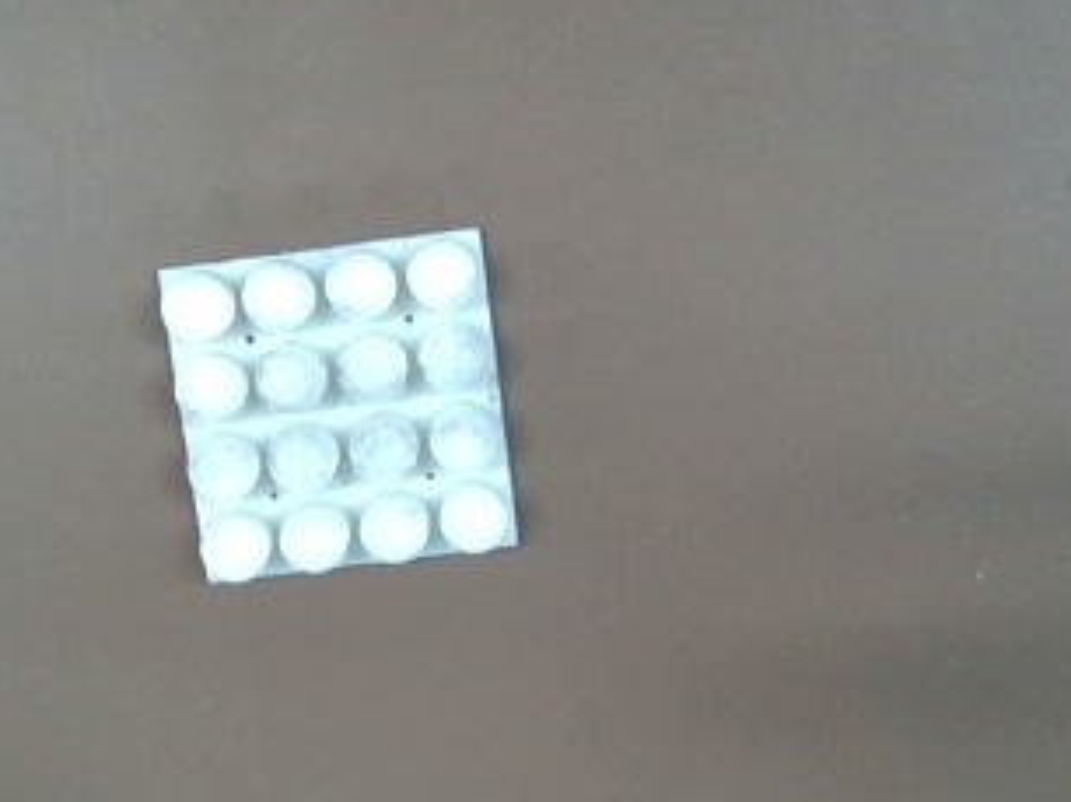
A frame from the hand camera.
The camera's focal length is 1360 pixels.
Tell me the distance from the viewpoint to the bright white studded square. Around 53.3 cm.
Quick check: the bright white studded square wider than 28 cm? no
